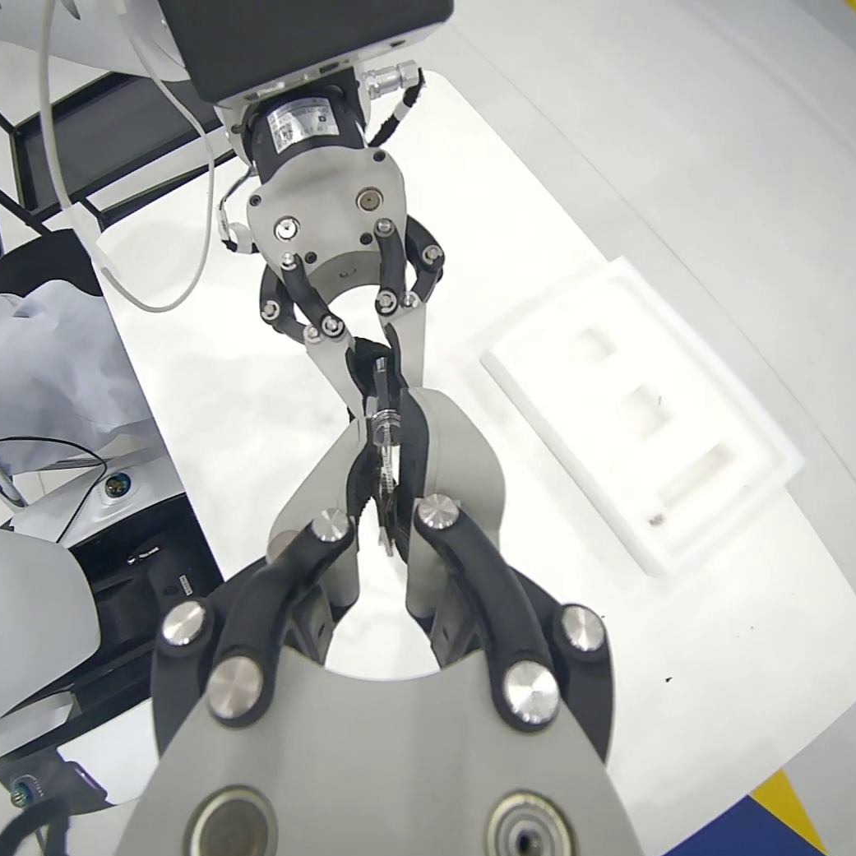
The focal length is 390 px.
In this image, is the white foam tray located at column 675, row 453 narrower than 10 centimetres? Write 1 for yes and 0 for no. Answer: 0
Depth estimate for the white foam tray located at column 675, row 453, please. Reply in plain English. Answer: The camera sees the white foam tray located at column 675, row 453 at a depth of 41.3 centimetres.
